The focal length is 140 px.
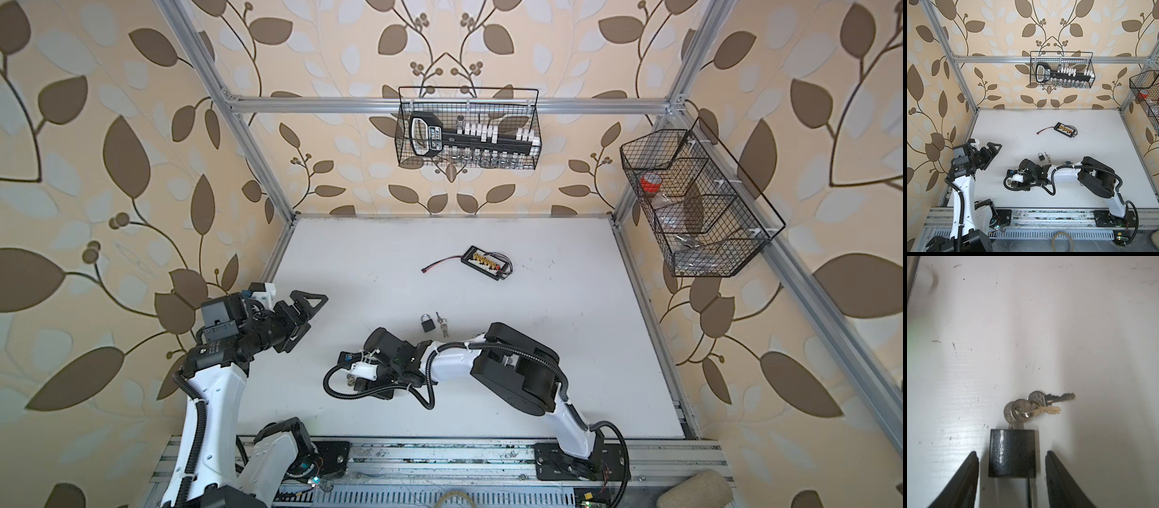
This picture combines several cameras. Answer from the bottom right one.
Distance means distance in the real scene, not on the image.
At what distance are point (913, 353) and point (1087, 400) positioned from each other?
16.4 centimetres

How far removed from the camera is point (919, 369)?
0.382ft

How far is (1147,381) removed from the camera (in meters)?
0.13

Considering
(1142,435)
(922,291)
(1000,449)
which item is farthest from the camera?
(922,291)

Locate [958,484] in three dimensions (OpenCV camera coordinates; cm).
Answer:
(-3.5, 4.5, 6.2)

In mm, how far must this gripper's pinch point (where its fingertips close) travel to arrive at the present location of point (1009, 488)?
23

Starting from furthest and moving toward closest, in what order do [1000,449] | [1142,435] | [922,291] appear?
[922,291] > [1142,435] > [1000,449]

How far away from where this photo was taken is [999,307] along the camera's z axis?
0.473 ft

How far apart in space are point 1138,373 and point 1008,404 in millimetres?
113

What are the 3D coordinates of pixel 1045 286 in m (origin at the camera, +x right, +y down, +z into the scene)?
(0.013, -0.099, 0.158)

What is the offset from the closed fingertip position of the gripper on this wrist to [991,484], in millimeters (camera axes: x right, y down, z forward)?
(-14, 20, 5)

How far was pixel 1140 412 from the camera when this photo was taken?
4.91 inches

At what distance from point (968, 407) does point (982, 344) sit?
0.06 metres

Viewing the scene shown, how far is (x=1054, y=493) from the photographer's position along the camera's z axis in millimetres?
64

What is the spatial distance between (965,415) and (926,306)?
0.407ft

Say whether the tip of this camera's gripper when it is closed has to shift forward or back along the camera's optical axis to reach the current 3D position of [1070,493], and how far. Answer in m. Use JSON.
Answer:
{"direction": "back", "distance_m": 0.027}

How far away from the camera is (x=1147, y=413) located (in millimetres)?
125

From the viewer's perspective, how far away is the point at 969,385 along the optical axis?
117mm

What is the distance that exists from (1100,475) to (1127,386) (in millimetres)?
68

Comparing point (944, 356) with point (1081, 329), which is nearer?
point (944, 356)

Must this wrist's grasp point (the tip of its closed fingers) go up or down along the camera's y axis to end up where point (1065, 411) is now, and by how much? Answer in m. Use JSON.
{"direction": "up", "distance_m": 0.026}

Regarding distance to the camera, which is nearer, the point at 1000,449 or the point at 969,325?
the point at 1000,449

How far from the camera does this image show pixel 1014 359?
12.8 cm

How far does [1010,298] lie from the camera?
0.489 ft

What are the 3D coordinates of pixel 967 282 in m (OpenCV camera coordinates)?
(-0.077, -0.109, 0.152)

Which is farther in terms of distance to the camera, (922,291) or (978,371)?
(922,291)

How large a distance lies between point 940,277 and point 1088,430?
21.8 centimetres
